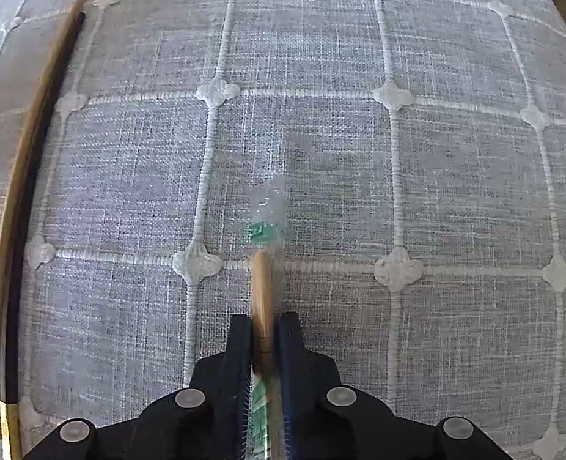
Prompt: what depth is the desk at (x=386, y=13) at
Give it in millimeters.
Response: 155 mm

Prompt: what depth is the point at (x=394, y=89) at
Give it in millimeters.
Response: 144 mm

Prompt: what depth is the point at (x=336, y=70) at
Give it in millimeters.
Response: 148 mm

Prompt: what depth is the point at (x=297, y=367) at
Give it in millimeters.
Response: 91 mm

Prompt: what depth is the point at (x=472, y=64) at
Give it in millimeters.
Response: 146 mm

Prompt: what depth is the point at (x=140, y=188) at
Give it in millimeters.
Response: 139 mm

